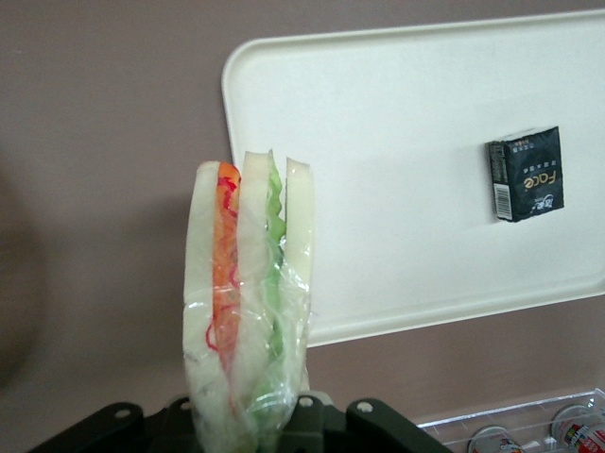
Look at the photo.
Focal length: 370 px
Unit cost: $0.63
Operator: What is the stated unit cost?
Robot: The unit cost is $0.63.
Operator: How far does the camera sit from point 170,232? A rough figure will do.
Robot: Maybe 31 centimetres.
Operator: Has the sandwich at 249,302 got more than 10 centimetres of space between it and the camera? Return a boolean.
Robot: true
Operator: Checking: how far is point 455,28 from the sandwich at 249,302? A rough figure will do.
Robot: They're about 30 centimetres apart.
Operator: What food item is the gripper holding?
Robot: Sandwich
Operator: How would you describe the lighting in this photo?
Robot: The lighting is fairly dim and muted.
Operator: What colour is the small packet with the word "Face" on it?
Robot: Black
